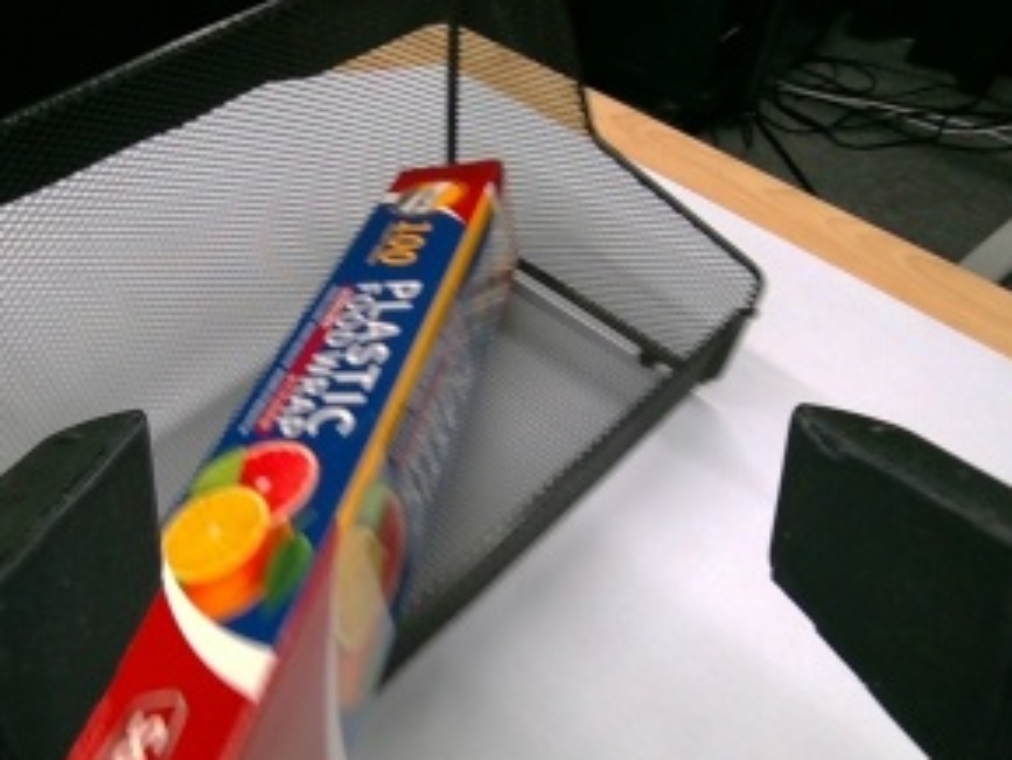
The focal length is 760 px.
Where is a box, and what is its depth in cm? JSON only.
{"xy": [218, 730], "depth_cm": 15.5}
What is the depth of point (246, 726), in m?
0.155
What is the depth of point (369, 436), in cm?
21.7
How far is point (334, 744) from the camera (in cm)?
18.6
